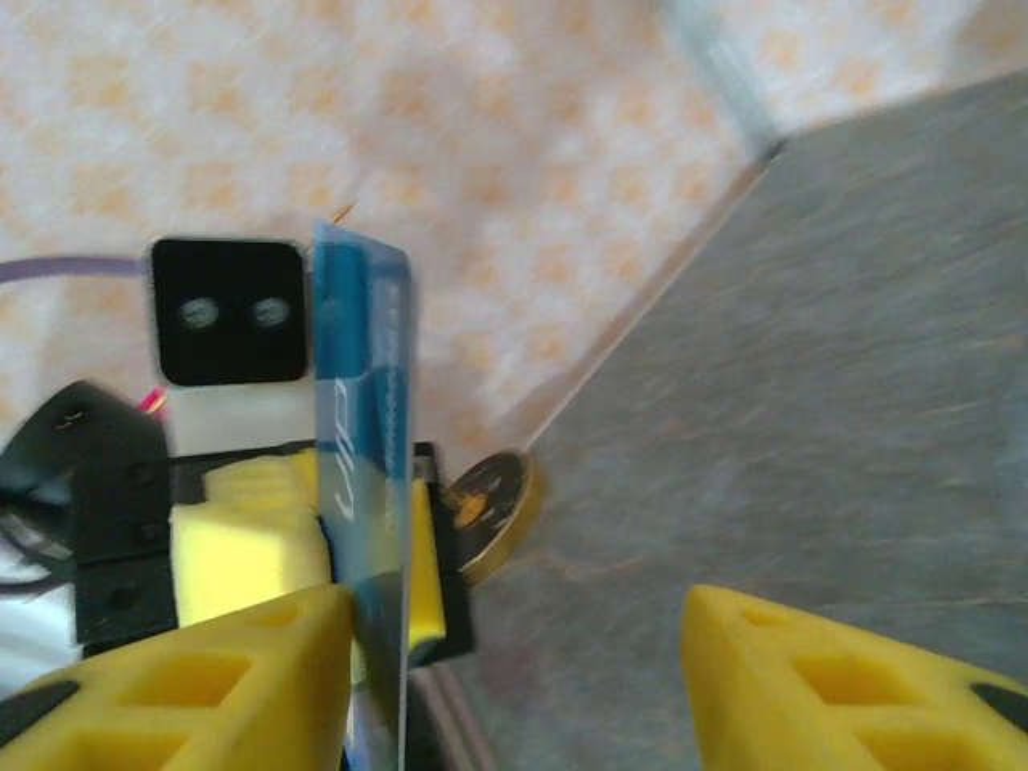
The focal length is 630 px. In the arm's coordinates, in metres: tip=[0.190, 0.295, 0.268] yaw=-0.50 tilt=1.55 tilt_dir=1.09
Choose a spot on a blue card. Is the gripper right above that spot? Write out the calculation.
Blue card: at (365, 466)
Going straight down, the gripper lands at: (523, 616)
Error right in the picture: about 0.003 m
Error up in the picture: about -0.001 m
Picture right, in the arm's axes = (cos(yaw), sin(yaw)) = (cos(-0.50), sin(-0.50)) = (0.878, -0.479)
Picture up, in the arm's axes = (-sin(yaw), cos(yaw)) = (0.479, 0.878)
Move = error right * picture right + error up * picture up = 0.003 * (0.878, -0.479) + (-0.001) * (0.479, 0.878) = (0.002, -0.002) m
New position = tip + move = (0.190, 0.295) + (0.002, -0.002) = (0.192, 0.293) m
Length of the move = sqrt(0.002^2 + (-0.002)^2) = 0.003 m
Lined up (within 0.02 m)? 0.003 < 0.02, so yes
